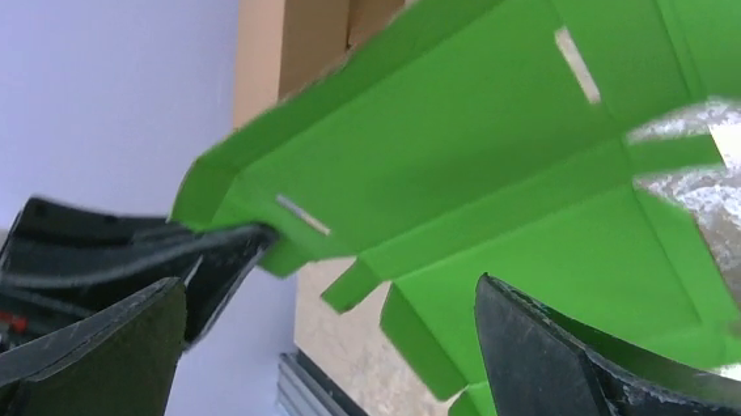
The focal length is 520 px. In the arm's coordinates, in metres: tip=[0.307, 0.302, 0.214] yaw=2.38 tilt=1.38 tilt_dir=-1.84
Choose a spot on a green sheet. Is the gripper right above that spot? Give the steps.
Green sheet: pixel (462, 152)
Going straight down, the gripper lands at: (718, 295)
Offset right in the picture ≈ -0.016 m
Offset up in the picture ≈ 0.053 m
Picture right, in the arm's axes = (cos(yaw), sin(yaw)) = (cos(2.38), sin(2.38)) = (-0.724, 0.690)
Picture up, in the arm's axes = (-sin(yaw), cos(yaw)) = (-0.690, -0.724)
Move = offset right * picture right + offset up * picture up = -0.016 * (-0.724, 0.690) + 0.053 * (-0.690, -0.724) = (-0.025, -0.049) m
New position = tip + move = (0.307, 0.302) + (-0.025, -0.049) = (0.282, 0.253) m
Length of the move = sqrt((-0.025)^2 + (-0.049)^2) = 0.055 m
Lined up (within 0.02 m)? 0.055 >= 0.02, so no
